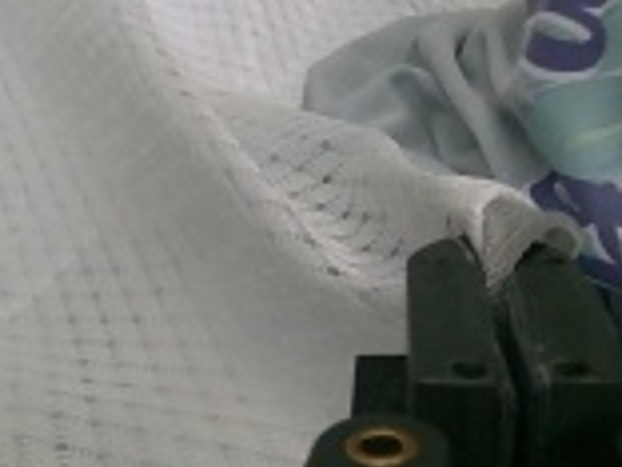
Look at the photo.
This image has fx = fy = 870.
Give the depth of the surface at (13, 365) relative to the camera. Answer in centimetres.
19.1 cm
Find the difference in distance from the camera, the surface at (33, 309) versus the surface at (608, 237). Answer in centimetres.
8.1 cm
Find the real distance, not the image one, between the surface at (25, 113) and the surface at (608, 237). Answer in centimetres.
17.4 cm
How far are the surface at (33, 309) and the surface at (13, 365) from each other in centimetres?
1.5 cm
